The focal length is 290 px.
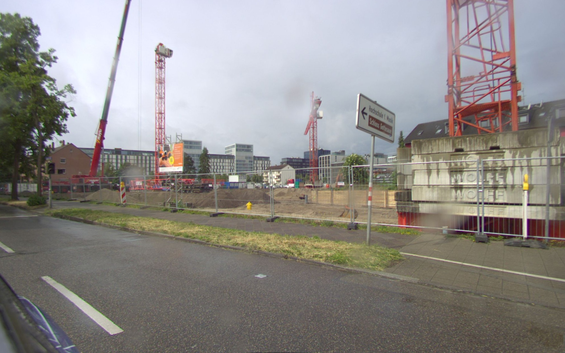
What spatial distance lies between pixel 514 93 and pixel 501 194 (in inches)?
196

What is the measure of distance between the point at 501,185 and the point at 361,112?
5761mm

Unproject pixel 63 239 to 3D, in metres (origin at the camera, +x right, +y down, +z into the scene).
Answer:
(-6.23, 1.81, 8.50)

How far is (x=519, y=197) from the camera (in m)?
8.33

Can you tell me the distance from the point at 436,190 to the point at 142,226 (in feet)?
33.5

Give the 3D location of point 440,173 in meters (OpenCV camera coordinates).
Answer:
(5.35, -0.08, 9.64)

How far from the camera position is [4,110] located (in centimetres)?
2195

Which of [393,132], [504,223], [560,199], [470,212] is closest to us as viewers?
[393,132]

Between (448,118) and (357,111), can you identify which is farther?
(448,118)

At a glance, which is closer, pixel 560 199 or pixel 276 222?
pixel 560 199

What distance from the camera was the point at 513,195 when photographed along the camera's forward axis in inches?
331

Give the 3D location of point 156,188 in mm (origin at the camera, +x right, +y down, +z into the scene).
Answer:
(-30270, 3207, 73238)

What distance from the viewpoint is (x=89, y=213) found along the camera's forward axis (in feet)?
51.8

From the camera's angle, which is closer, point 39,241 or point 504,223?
point 39,241

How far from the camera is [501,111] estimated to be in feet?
36.0

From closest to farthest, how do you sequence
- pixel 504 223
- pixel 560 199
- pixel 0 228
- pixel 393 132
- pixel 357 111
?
1. pixel 357 111
2. pixel 393 132
3. pixel 560 199
4. pixel 504 223
5. pixel 0 228

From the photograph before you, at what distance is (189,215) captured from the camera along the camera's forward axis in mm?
14225

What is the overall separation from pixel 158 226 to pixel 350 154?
1651 inches

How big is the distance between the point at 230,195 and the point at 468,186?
4428 centimetres

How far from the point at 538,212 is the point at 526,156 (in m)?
1.54

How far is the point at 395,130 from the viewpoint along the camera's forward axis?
7.03 metres

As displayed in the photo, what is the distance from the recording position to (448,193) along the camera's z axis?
371 inches

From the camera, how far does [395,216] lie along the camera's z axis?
99.4 feet
